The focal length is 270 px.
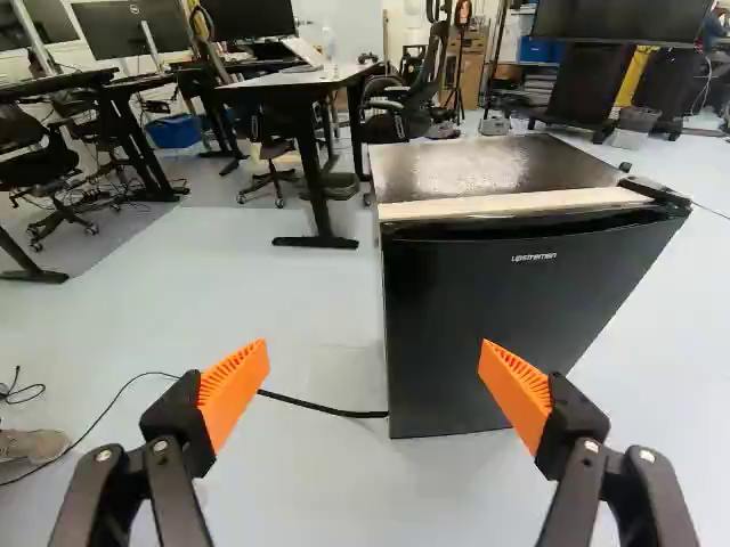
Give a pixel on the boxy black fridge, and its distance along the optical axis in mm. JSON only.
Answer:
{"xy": [479, 166], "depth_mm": 530}

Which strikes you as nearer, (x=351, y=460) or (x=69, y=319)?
(x=351, y=460)

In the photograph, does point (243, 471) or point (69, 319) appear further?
point (69, 319)

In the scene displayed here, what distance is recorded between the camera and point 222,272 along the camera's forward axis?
1601 mm

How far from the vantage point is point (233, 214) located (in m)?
2.172

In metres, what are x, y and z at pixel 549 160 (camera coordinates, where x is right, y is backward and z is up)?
(0.345, -0.539, 0.254)

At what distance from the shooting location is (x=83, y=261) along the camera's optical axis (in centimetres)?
180.1

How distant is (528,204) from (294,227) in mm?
1785

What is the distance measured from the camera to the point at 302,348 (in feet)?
3.839

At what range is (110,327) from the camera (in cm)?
131.5

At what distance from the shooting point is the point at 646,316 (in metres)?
1.221

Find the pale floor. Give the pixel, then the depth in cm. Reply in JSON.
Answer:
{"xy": [342, 490], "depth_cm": 78.6}

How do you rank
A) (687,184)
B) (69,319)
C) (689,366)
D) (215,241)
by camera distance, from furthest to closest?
(687,184), (215,241), (69,319), (689,366)

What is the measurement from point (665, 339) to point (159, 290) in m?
2.488

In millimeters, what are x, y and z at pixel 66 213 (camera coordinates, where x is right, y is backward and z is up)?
(-2534, -2135, 604)

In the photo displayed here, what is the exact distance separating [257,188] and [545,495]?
269.3cm

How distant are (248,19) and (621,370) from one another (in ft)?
9.267

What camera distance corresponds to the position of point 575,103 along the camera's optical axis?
2996 millimetres

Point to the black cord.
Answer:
(323, 408)

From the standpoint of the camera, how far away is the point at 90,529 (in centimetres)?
7.4
